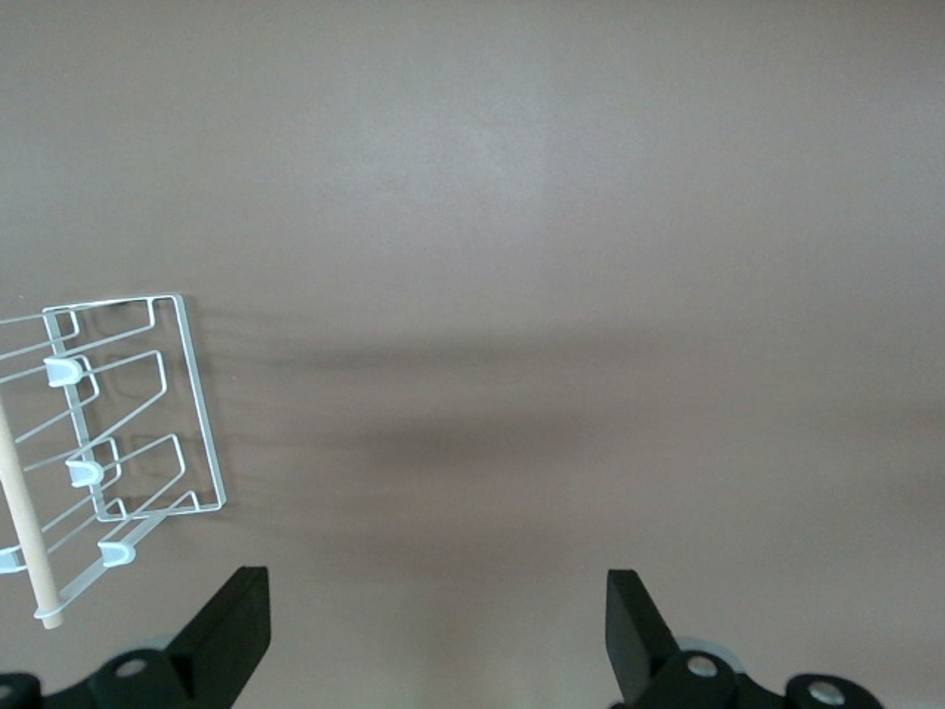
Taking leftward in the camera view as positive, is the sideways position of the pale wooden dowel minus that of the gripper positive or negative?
positive
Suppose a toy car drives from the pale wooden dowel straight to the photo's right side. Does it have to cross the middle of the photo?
yes
